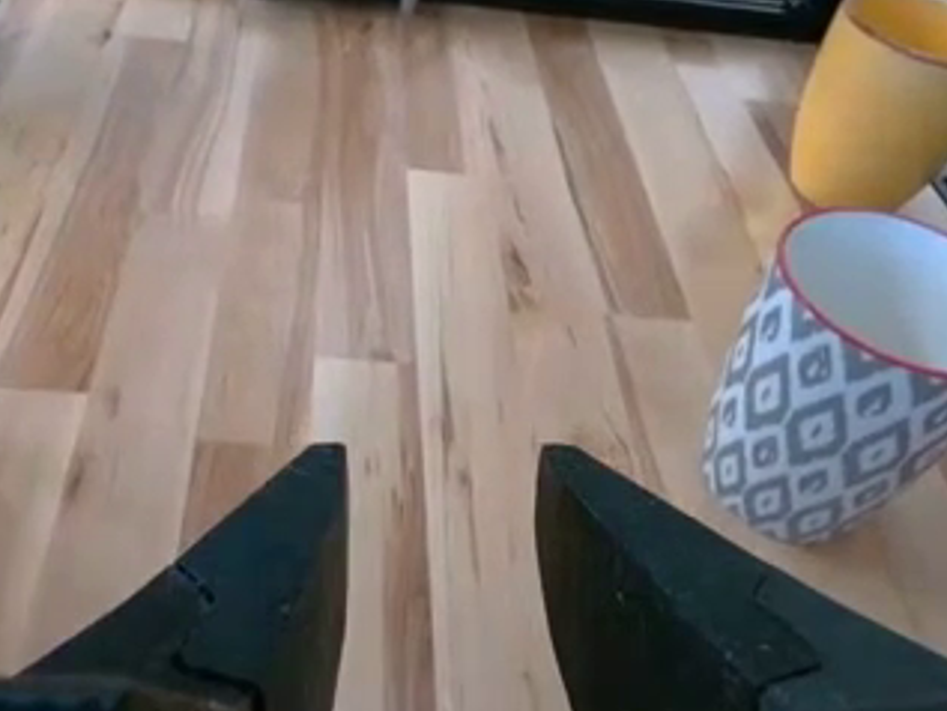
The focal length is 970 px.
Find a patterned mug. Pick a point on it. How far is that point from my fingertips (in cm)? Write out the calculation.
Where the fingertips would meet: pixel (458, 490), depth ≈ 11.0 cm
Patterned mug: pixel (870, 371), depth ≈ 29.6 cm
Forward = object depth − fingertip depth = 29.6 − 11.0 = 18.6 cm
Right of the fingertips ≈ 14.5 cm
Down from the fingertips ≈ -0.4 cm
Straight-line distance = √(forward² + right² + down²) = √(18.6² + 14.5² + (-0.4)²) = 23.6 cm
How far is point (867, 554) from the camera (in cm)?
36.8
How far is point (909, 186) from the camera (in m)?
0.511
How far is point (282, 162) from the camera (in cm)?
51.0
